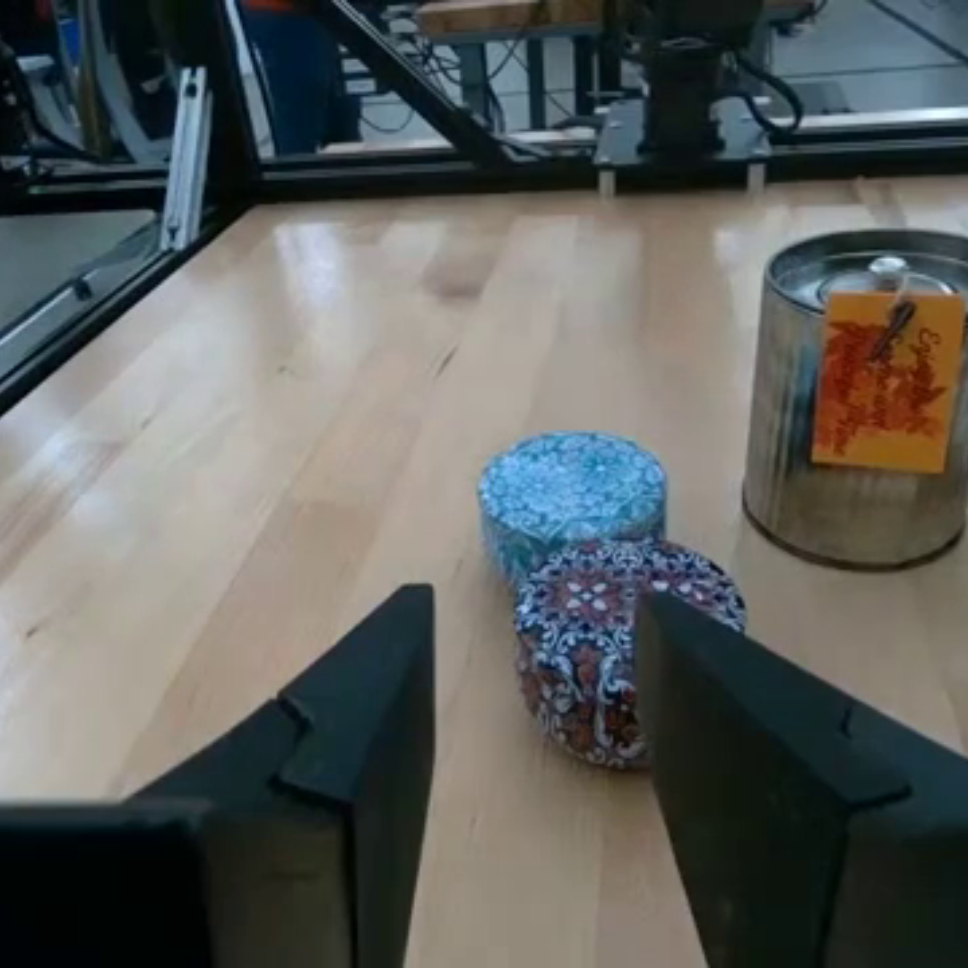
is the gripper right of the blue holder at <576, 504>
no
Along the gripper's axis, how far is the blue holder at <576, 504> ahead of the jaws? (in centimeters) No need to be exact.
16 cm
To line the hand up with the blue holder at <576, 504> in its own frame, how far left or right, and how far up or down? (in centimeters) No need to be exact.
2 cm to the right; 5 cm down
